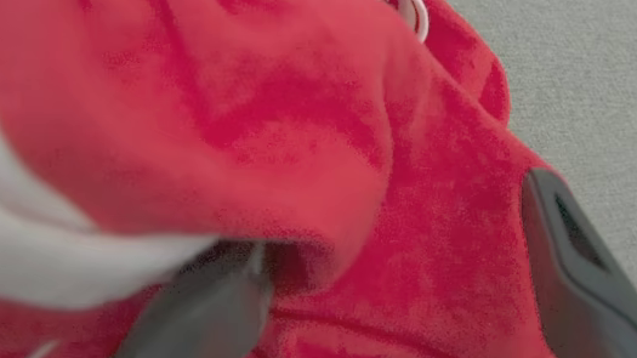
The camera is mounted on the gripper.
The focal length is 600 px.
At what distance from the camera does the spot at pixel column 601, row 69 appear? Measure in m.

Around 0.264 m.

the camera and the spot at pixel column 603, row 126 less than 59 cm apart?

Yes.

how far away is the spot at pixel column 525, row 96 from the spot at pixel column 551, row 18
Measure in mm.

Around 59 mm.

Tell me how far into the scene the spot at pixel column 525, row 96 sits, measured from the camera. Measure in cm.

Around 24.1 cm.

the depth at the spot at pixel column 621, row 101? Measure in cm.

Around 25.5 cm.

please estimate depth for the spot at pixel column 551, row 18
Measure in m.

Around 0.273 m.

